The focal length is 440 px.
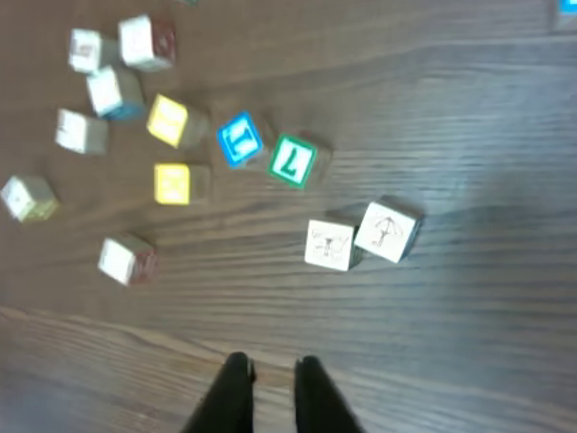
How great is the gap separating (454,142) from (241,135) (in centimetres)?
14.3

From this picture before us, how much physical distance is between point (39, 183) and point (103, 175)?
0.07 metres

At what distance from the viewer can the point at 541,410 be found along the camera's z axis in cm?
27.1

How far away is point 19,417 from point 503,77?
57.8 cm

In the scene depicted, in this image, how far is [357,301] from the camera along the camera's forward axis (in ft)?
1.03

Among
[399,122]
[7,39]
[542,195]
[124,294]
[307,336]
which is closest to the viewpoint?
[542,195]

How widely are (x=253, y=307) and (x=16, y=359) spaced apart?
0.32 meters

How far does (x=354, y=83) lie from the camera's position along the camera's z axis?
0.30 m

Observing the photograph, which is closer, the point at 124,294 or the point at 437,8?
the point at 437,8

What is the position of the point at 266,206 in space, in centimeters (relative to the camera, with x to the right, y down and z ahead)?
(-1.7, -0.8, 34.0)

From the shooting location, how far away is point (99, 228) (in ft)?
1.36

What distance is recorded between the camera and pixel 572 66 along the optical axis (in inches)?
9.94

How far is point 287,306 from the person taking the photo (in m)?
0.34

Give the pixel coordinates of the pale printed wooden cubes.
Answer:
(388, 232)

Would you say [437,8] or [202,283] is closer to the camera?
[437,8]

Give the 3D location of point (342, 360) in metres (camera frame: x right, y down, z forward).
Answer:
(0.040, 0.106, 0.323)

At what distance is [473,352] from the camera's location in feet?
0.94

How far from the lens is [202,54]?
0.35 meters
